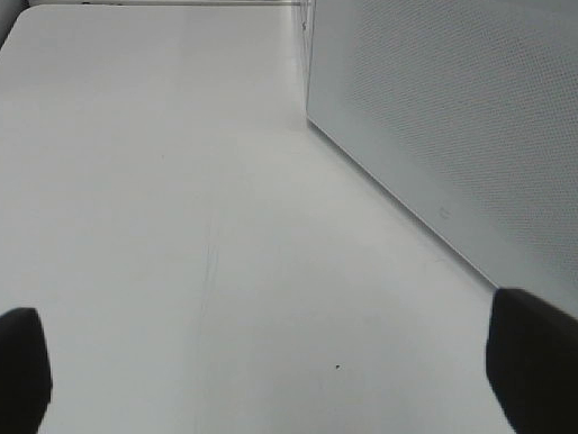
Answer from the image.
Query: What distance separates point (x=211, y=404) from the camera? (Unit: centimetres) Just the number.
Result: 37.6
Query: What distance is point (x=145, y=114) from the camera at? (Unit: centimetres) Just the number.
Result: 56.1
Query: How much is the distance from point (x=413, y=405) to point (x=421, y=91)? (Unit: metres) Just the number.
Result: 0.218
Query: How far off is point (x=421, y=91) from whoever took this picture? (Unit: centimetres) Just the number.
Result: 40.2
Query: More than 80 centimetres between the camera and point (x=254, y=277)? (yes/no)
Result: no
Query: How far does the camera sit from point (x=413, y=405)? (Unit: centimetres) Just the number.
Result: 38.3
